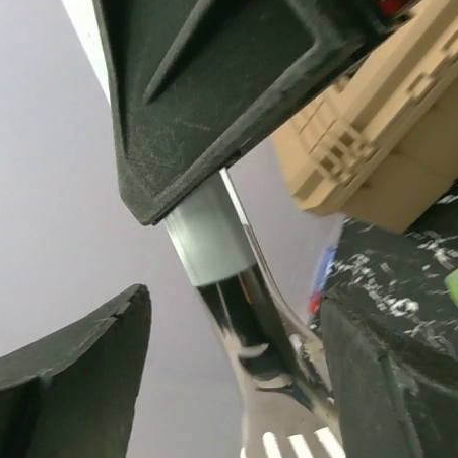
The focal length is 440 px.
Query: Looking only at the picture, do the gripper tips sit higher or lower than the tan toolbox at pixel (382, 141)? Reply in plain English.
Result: The gripper tips are lower in the picture.
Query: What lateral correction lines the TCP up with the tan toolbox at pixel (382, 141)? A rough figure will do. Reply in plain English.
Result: With respect to the gripper tips, the lateral displacement of the tan toolbox at pixel (382, 141) is 159 millimetres to the right.
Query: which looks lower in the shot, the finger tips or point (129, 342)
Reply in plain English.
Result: Point (129, 342) is lower in the shot.
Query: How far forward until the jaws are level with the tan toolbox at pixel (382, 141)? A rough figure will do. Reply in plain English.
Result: The approach-axis offset between the TCP and the tan toolbox at pixel (382, 141) is 314 millimetres.
